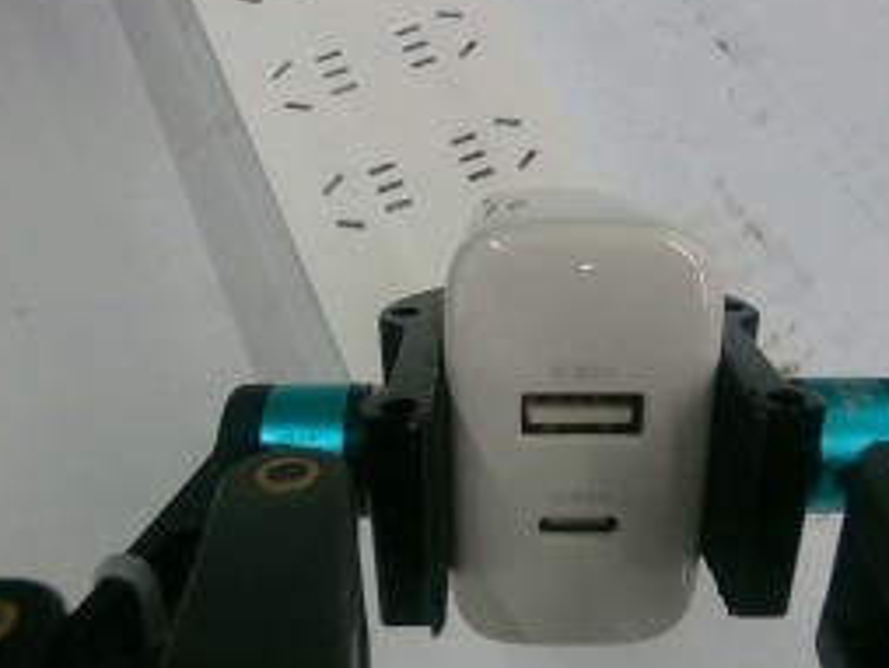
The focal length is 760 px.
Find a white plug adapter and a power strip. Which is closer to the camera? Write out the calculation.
White plug adapter: pixel (586, 285), depth ~ 9.0 cm
Power strip: pixel (393, 103), depth ~ 22.1 cm
Compare the depths: 9.0 < 22.1
Answer: white plug adapter
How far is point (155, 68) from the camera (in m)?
0.256
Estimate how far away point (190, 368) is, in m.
0.226
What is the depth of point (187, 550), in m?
0.076
